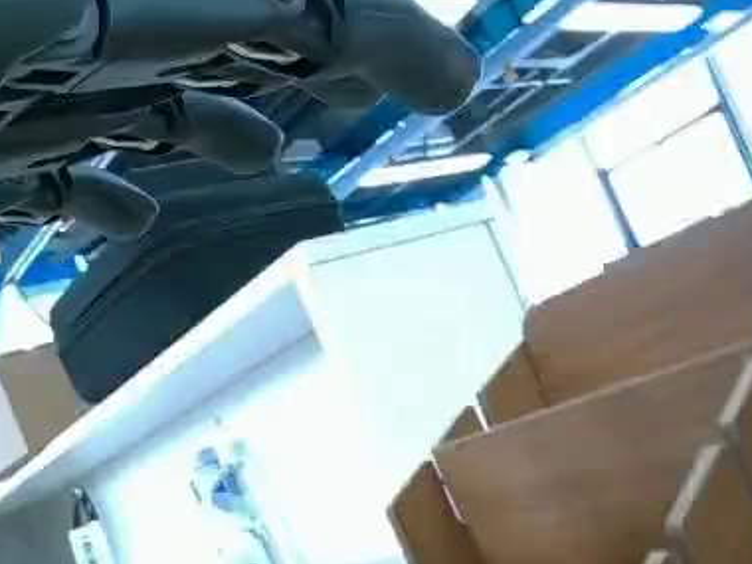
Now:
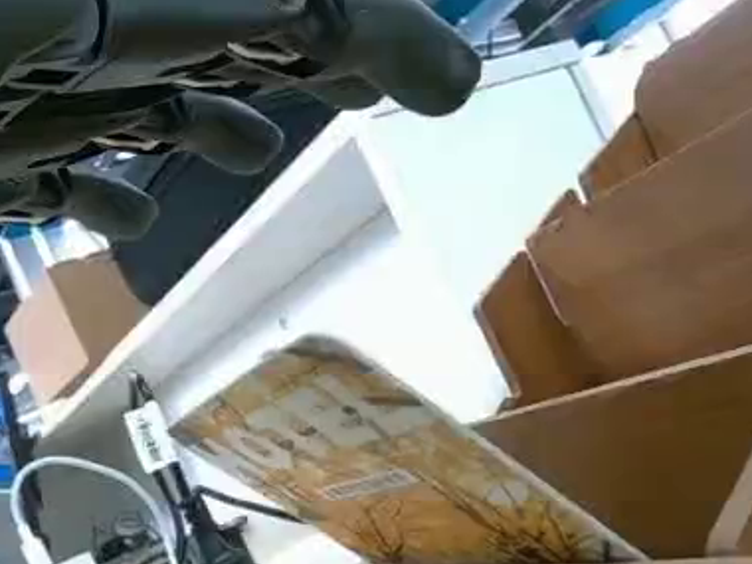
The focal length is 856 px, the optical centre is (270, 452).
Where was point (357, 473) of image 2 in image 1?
out of view
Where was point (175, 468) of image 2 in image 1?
out of view
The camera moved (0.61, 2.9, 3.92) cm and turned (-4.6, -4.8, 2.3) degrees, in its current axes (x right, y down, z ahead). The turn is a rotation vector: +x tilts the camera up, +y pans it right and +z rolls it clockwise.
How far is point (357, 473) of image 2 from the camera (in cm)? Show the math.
Match in image 1: out of view, so can't triangulate
Estimated depth ≈ 10.5 cm
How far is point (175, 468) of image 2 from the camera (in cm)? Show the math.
Match in image 1: out of view, so can't triangulate
Estimated depth ≈ 43.6 cm
